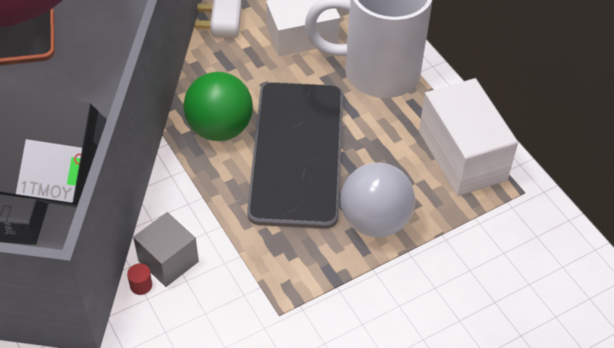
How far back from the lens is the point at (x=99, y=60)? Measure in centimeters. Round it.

88

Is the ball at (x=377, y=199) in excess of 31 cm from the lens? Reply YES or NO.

YES

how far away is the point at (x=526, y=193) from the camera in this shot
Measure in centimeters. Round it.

80

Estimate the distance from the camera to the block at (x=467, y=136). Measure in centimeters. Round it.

77

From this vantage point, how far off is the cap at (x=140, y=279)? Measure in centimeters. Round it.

73

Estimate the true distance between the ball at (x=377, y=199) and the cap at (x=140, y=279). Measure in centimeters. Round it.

18

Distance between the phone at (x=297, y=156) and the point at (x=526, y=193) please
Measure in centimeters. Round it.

19

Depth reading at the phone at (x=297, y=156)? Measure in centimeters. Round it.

81

